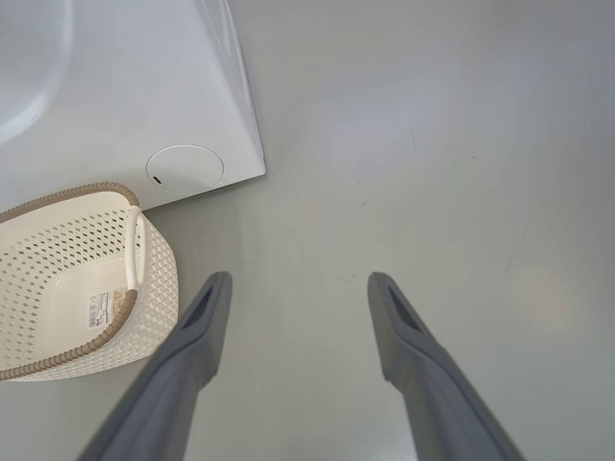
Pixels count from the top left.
At what distance from the camera does the white washing machine at pixel column 120, row 80 appear, in inches? Answer in JSON.
Answer:
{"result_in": 12.8}
At what distance from the camera does the spot at pixel column 407, row 236 appear, in inches? Answer in JSON.
Answer:
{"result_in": 17.2}
At what distance from the camera does the spot at pixel column 225, row 228 appear, in inches? Answer in JSON.
Answer:
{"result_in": 19.4}
